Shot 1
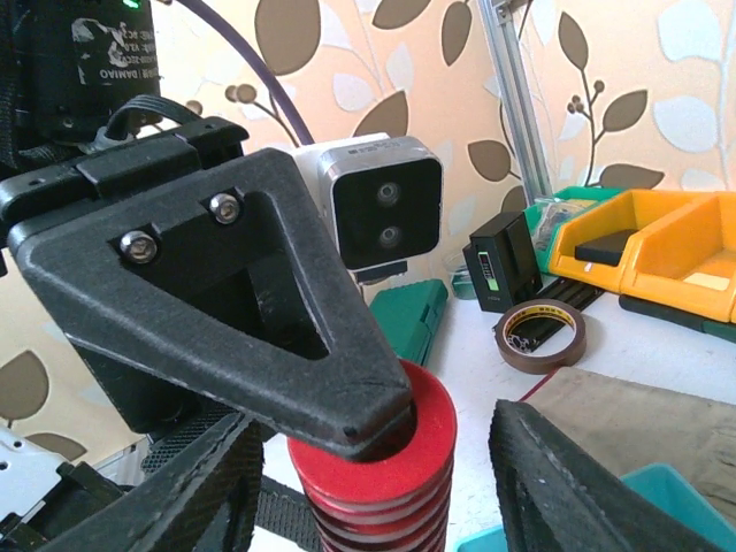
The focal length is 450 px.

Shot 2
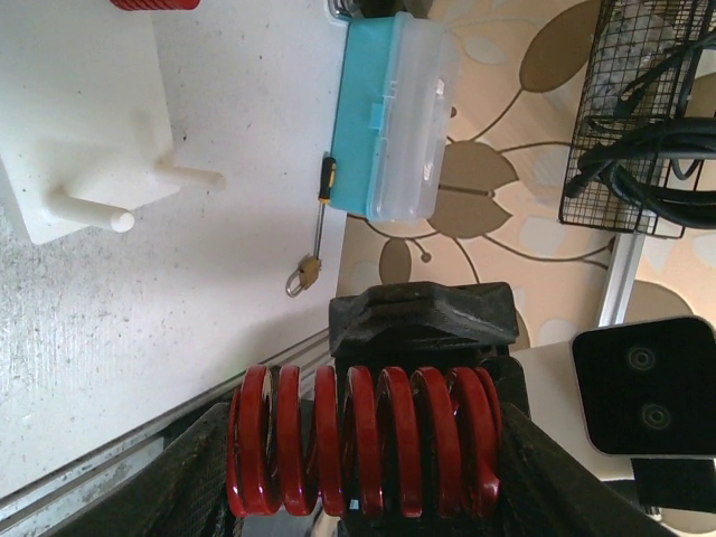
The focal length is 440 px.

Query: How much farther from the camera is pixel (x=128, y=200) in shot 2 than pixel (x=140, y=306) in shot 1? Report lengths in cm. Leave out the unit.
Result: 22.8
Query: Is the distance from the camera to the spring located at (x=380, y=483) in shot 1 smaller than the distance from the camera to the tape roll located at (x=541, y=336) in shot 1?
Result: Yes.
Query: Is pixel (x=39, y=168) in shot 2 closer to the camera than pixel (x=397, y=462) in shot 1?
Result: No.
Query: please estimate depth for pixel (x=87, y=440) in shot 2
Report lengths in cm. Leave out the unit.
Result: 33.5
